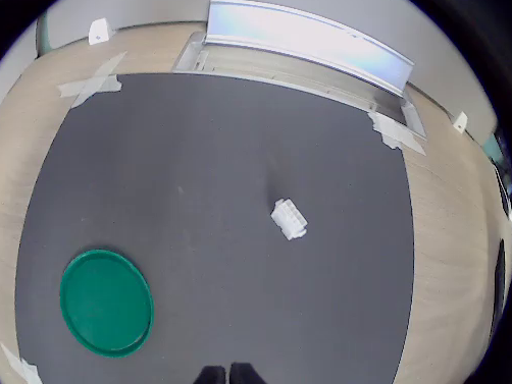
what length is the terminal
Round it.
3 centimetres
How far is the lid from me, looking through this camera? Round it.
19 centimetres
How far off is the terminal from whoever took this picture? Round it.
20 centimetres
Length of the straight line joining the lid located at [106, 302] and the terminal located at [290, 218]? Round it.
15 centimetres
